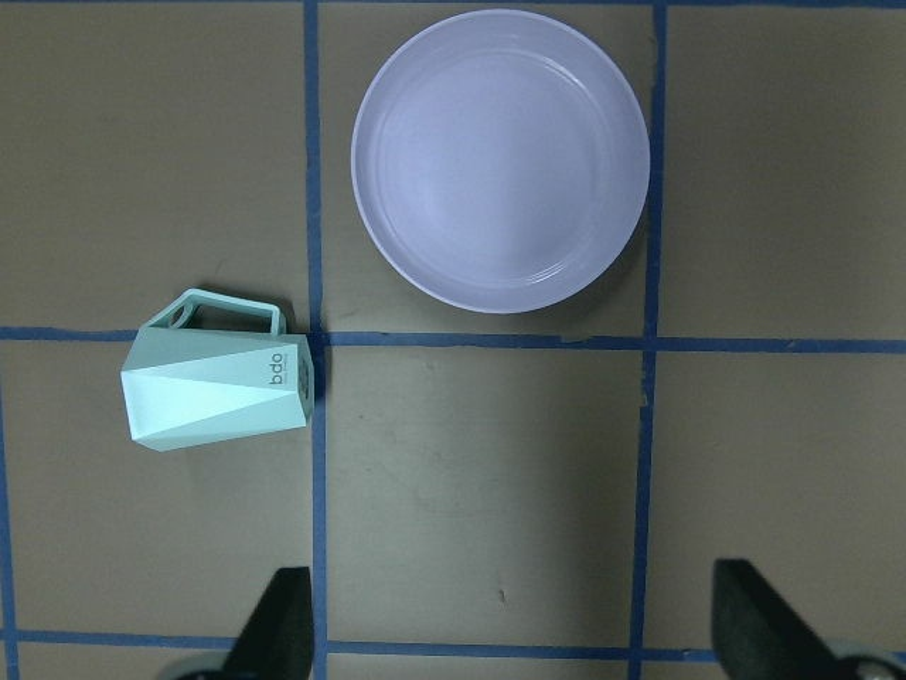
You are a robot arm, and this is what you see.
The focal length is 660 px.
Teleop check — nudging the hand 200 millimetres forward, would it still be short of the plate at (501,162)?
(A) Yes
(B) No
A
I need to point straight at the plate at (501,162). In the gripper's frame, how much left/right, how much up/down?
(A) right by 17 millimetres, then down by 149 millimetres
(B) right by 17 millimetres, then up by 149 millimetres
B
